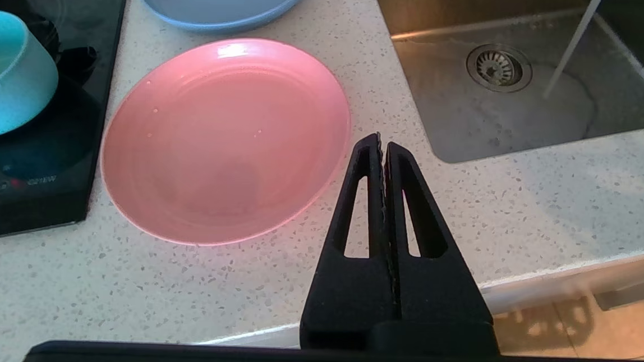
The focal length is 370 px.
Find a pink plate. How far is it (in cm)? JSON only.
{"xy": [226, 138], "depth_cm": 31.6}
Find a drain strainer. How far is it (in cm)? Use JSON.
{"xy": [498, 65], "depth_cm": 68.1}
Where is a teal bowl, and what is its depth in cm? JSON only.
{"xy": [19, 66], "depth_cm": 29.0}
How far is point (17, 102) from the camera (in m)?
0.298
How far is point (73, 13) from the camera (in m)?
0.406
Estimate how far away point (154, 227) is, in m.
0.259
